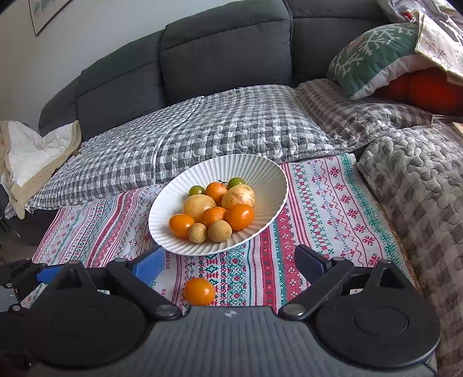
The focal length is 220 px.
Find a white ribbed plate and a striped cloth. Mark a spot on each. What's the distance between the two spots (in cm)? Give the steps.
White ribbed plate: at (261, 173), depth ~ 33.9 cm
Striped cloth: at (330, 212), depth ~ 27.3 cm
Difference in the image plane ~ 10.6 cm
Depth difference = 33.9 - 27.3 = 6.6 cm
Straight-line distance = sqrt(difference in the image plane**2 + depth difference**2) = sqrt(10.6**2 + 6.6**2) = 12.5 cm
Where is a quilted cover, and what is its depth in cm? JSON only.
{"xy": [412, 169], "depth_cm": 21.1}
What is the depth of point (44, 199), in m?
0.603
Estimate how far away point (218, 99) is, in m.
0.732
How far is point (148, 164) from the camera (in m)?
0.450
